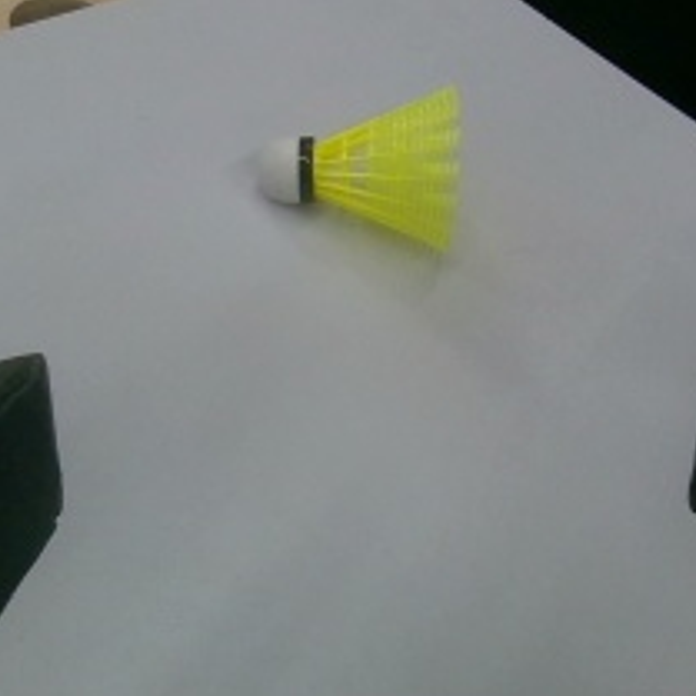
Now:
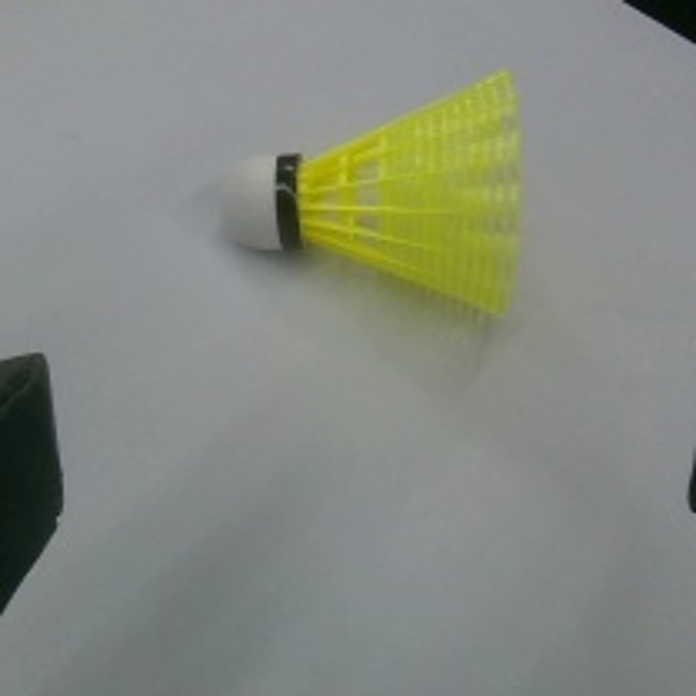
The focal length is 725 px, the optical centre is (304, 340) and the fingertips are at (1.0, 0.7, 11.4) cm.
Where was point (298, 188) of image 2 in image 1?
[313, 160]
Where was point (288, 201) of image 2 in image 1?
[306, 168]
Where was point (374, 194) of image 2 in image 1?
[365, 166]
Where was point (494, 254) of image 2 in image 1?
[442, 207]
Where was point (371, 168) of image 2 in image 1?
[363, 148]
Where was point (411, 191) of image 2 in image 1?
[389, 164]
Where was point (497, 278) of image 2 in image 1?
[444, 223]
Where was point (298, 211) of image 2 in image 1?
[313, 176]
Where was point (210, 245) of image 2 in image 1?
[245, 200]
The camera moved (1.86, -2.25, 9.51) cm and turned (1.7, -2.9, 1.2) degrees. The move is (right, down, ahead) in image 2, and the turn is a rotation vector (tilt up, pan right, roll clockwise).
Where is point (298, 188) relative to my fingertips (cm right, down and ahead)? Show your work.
In image 1: (313, 160)
Lens distortion: small
Corrected for the turn = (313, 160) rotated by (-1.7, 2.9, -1.2) degrees = (346, 182)
Shift in x = 346 - 298 = 48 px
Pixels from centre = 346 - 304 = 42 px
Depth = (focal length * move right - pixels from centre * move ahead) / shift = (725 * 1.86 - 42 * 9.51) / 48 = (1348.5 - 399.42) / 48 = 949.08 / 48 = 19.8 cm
Right of the camera = (x - centre x) * depth / focal length = (298 - 304) * 19.8 / 725 = -0.2 cm
Down from the camera = (y - centre y) * depth / focal length = (188 - 340) * 19.8 / 725 = -4.2 cm
Offset = (right, down, depth) - fingertips = (-0.2, -4.2, 19.8) - (1.0, 0.7, 11.4) = (-1.2, -4.9, 8.4) cm
Would the fingertips close on that exact spot? no
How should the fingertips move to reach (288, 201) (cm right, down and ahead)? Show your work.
In image 1: (306, 168)
Lens distortion: small
Corrected for the turn = (306, 168) rotated by (-1.7, 2.9, -1.2) degrees = (339, 190)
Shift in x = 339 - 288 = 51 px
Pixels from centre = 339 - 304 = 35 px
Depth = (focal length * move right - pixels from centre * move ahead) / shift = (725 * 1.86 - 35 * 9.51) / 51 = (1348.5 - 332.85) / 51 = 1015.65 / 51 = 19.9 cm
Right of the camera = (x - centre x) * depth / focal length = (288 - 304) * 19.9 / 725 = -0.4 cm
Down from the camera = (y - centre y) * depth / focal length = (201 - 340) * 19.9 / 725 = -3.8 cm
Offset = (right, down, depth) - fingertips = (-0.4, -3.8, 19.9) - (1.0, 0.7, 11.4) = (-1.4, -4.5, 8.5) cm
Would the fingertips close on that exact spot? no
